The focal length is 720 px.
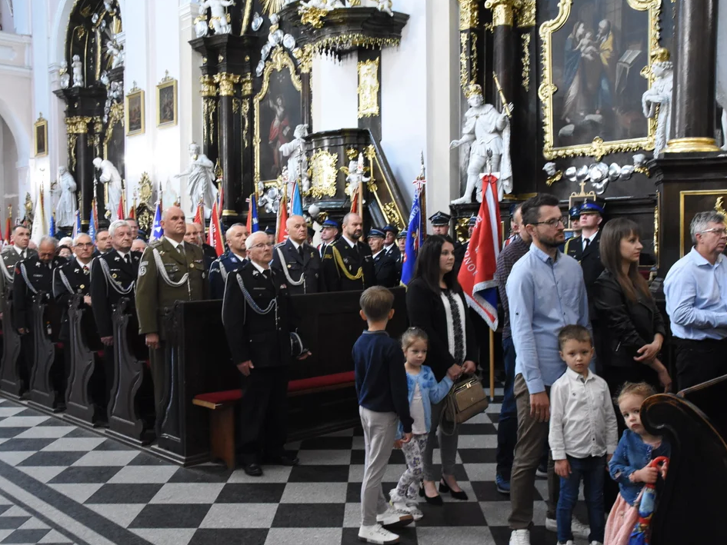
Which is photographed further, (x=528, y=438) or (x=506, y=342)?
(x=506, y=342)

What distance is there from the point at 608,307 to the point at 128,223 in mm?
4516

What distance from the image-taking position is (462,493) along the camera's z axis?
13.7 feet

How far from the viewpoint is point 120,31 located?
17354 millimetres

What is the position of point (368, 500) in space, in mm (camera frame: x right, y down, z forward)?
(27, 1142, 3607)

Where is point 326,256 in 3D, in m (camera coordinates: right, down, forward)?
(-0.37, -0.16, 7.25)

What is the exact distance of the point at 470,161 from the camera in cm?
912

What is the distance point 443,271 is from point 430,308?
0.74 ft

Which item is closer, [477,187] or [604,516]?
[604,516]

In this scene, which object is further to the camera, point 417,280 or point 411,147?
point 411,147

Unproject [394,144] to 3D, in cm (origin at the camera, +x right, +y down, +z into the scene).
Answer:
(43, -179, 1011)

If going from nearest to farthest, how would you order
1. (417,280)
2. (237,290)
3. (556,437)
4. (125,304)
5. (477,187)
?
(556,437) < (417,280) < (237,290) < (125,304) < (477,187)

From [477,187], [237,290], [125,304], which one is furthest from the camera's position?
[477,187]

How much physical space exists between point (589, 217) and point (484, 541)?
3.25m

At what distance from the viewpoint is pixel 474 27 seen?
9.46 meters

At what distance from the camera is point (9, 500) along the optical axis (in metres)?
4.39

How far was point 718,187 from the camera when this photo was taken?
5539 mm

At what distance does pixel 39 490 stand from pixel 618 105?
705 cm

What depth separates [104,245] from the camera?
7174 millimetres

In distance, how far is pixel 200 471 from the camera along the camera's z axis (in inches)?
192

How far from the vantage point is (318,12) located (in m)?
9.78

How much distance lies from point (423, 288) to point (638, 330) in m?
1.15

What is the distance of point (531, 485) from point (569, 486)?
221 mm
